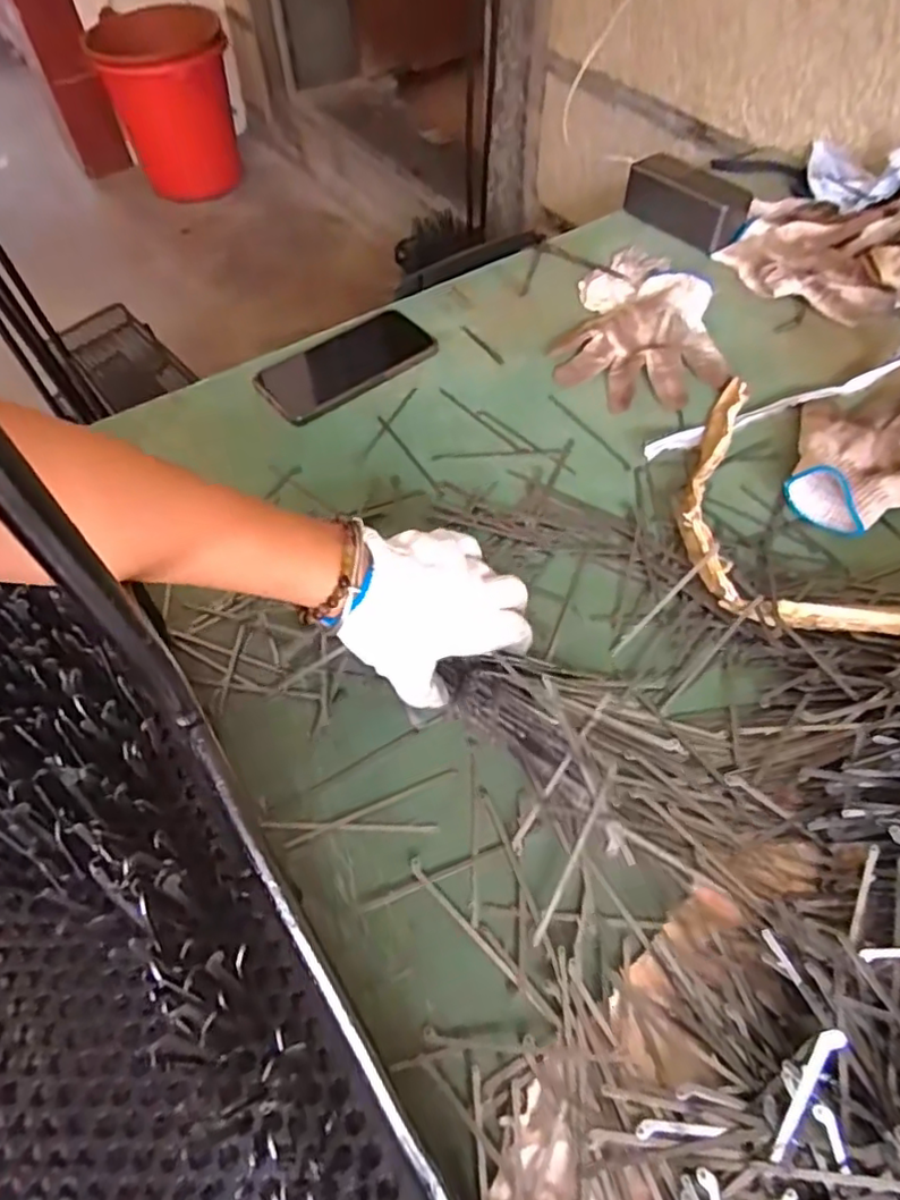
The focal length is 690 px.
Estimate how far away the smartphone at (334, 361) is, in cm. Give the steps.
Edge pixels: (270, 405), (420, 327)
Actual size parallel to the image plane ≈ 15.6 cm
Size in the image = √((420 − 270)² + (405 − 327)²) = 169 px
Depth = focal length × actual size ÷ size in the image = 690 × 15.6 ÷ 169 = 63.7 cm
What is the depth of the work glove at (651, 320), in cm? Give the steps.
Edge pixels: (549, 353), (721, 353)
Actual size parallel to the image plane ≈ 16.3 cm
Size in the image = 721 − 549 = 172 px
Depth = focal length × actual size ÷ size in the image = 690 × 16.3 ÷ 172 = 65.4 cm
